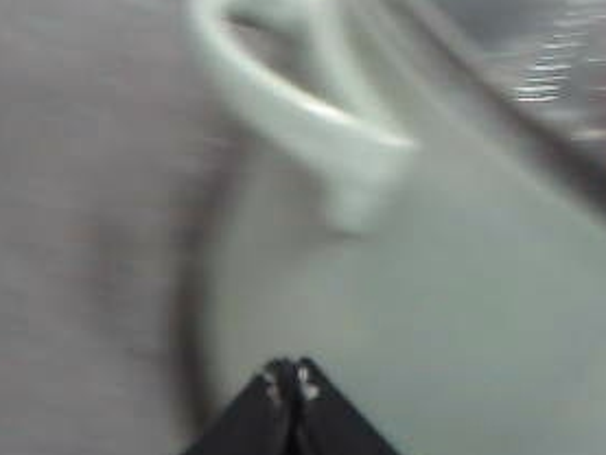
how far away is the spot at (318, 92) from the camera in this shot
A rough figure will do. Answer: 0.22m
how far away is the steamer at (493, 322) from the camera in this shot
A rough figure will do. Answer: 0.19m
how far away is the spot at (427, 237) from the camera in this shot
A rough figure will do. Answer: 0.20m
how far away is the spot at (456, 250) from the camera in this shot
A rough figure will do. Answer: 0.19m
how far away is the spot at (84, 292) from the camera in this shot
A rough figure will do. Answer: 0.31m
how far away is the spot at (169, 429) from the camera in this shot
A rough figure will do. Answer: 0.28m
